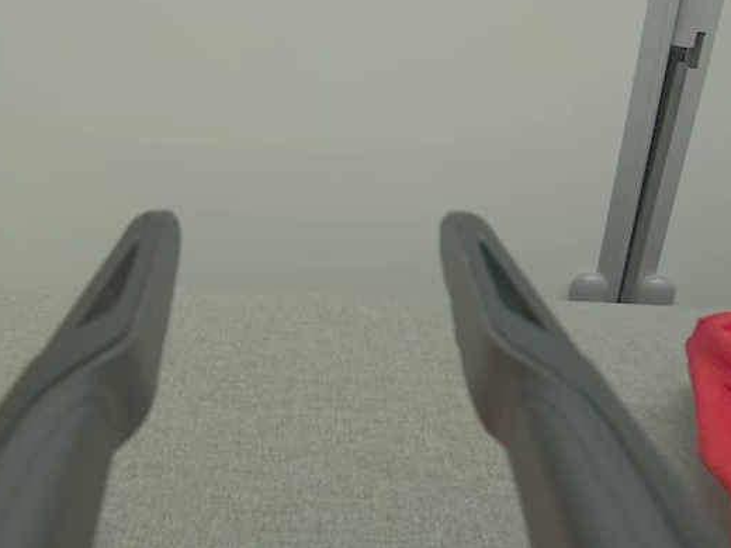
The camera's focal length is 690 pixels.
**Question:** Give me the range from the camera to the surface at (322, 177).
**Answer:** I'd say 717 mm.

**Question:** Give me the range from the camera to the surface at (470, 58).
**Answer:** I'd say 655 mm.

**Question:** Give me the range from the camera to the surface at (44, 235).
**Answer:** I'd say 754 mm.

